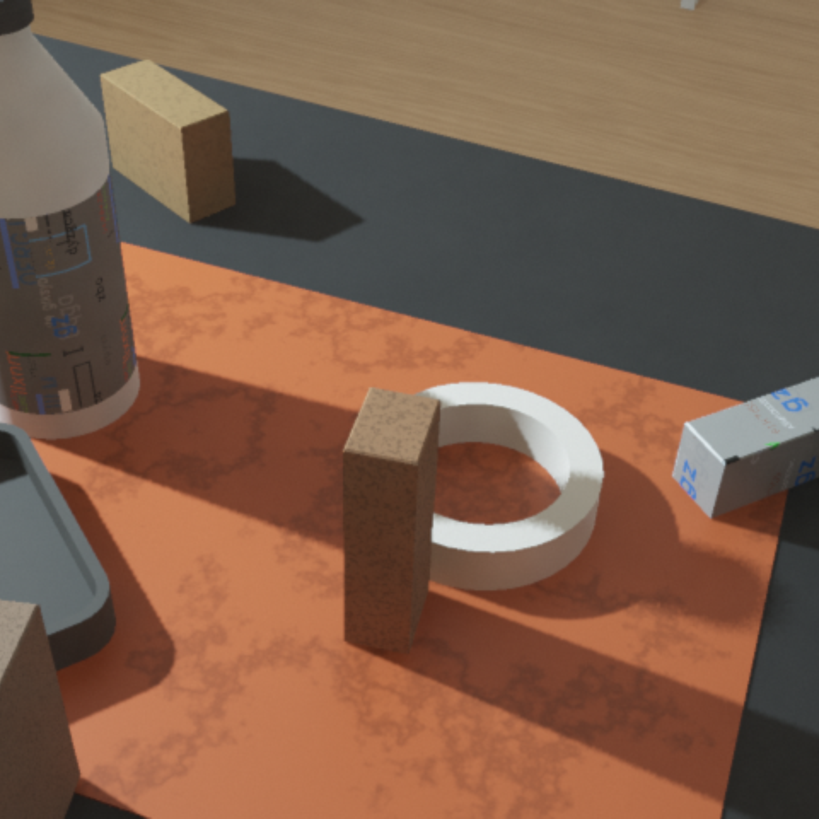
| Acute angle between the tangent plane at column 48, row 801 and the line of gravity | 0° |
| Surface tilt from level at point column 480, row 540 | 0° |
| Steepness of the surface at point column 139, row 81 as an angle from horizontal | 0° |
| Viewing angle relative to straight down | 48° |
